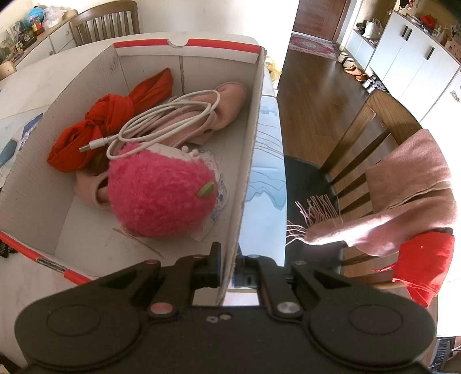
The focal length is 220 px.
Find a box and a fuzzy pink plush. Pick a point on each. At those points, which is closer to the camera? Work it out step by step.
Box: pixel (69, 236), depth ~ 20.1 cm
Fuzzy pink plush: pixel (152, 188), depth ~ 14.3 cm
Compare the depths: 14.3 < 20.1
Closer: fuzzy pink plush
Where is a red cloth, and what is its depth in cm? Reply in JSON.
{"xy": [111, 112], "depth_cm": 19.2}
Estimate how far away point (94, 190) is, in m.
0.19
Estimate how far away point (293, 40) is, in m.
1.95
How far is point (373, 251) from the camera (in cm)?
38.5
